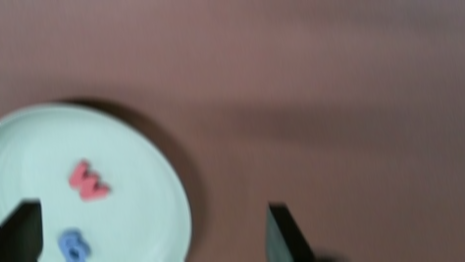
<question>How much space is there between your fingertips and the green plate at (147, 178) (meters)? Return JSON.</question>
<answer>{"answer_m": 0.162}</answer>
